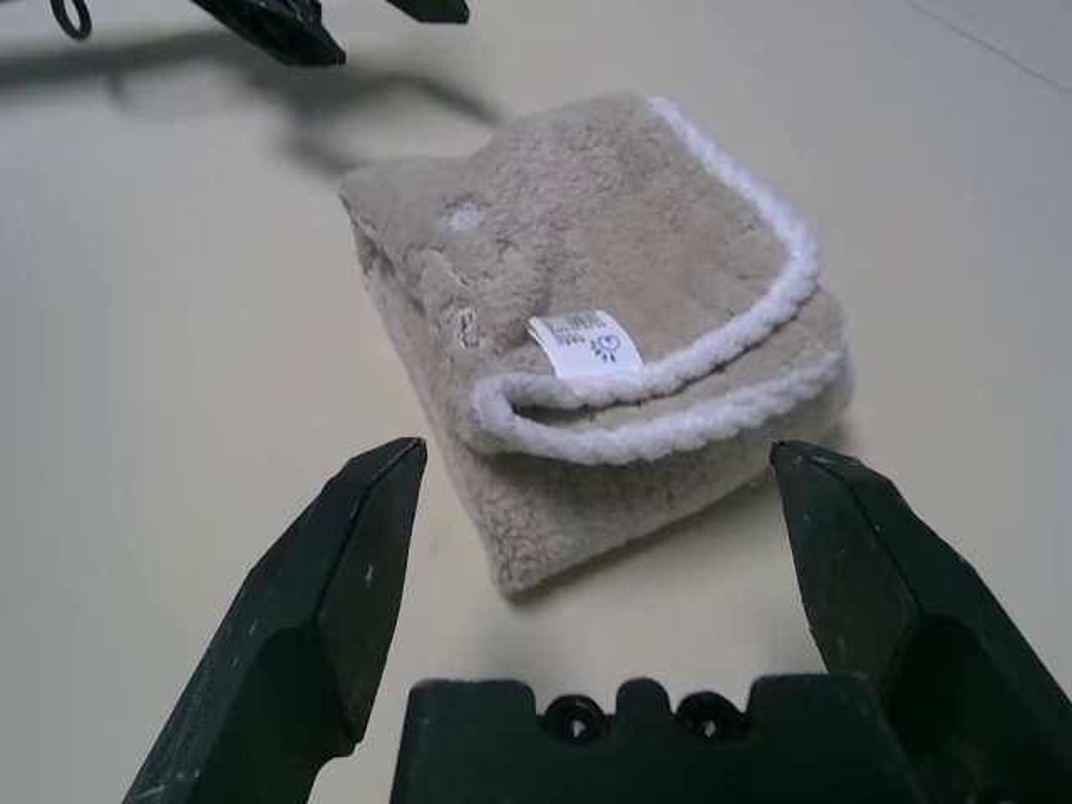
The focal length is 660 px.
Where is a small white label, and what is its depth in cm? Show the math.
Pixel: (587, 344)
Edge pixels: (543, 348), (630, 339)
Size in pixels = √((630 − 543)² + (348 − 339)²) = 87 px
Actual size ≈ 2.5 cm
Distance from the camera = focal length × actual size / size in pixels = 660 × 2.5 / 87 = 19.0 cm
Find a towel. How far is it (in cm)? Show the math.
Pixel: (605, 309)
Edge pixels: (417, 390), (799, 223)
Size in pixels = √((799 − 417)² + (390 − 223)²) = 417 px
Actual size ≈ 13.0 cm
Distance from the camera = focal length × actual size / size in pixels = 660 × 13.0 / 417 = 20.6 cm
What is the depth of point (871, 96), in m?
0.378
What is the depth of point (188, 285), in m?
0.249
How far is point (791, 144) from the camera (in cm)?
33.9
